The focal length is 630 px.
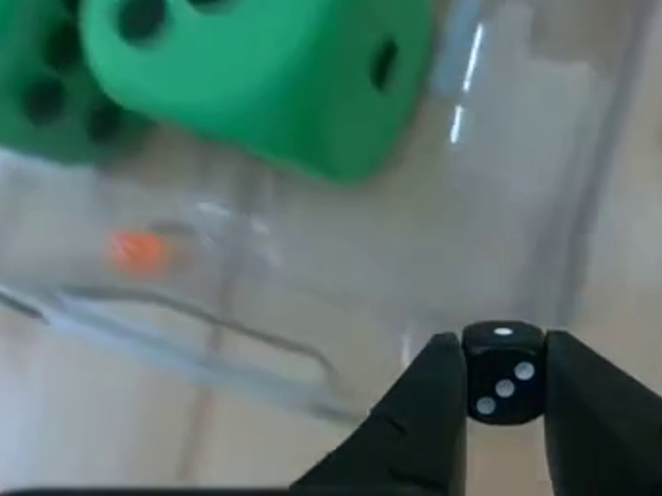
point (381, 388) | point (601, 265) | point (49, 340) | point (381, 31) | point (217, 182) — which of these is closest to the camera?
point (381, 31)

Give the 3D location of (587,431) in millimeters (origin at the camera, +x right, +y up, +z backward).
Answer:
(31, -23, -72)

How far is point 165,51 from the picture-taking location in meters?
0.176

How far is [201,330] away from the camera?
0.862 ft

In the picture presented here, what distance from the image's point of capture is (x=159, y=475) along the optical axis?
0.870ft

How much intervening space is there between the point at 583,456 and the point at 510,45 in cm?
18.7

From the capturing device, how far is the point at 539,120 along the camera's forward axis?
0.221m

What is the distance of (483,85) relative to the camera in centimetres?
22.9

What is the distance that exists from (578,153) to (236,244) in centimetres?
13.7

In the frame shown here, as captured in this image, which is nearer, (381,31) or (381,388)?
(381,31)

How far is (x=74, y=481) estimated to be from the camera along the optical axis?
0.278 m

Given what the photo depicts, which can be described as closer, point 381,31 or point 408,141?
point 381,31

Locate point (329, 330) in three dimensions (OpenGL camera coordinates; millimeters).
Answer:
(0, -32, -244)

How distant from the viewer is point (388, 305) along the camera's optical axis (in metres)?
0.236

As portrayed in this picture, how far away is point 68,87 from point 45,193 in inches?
2.96

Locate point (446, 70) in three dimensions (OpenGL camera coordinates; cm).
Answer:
(4.4, 6.8, -23.4)

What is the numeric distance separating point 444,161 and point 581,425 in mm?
168

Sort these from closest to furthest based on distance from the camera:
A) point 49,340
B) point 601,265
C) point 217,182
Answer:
1. point 601,265
2. point 217,182
3. point 49,340

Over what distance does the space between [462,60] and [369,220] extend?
7.0 cm

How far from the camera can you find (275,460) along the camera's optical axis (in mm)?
248

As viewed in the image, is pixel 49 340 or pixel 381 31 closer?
pixel 381 31

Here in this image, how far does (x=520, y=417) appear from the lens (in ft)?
0.318

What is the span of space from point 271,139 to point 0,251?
6.97 inches
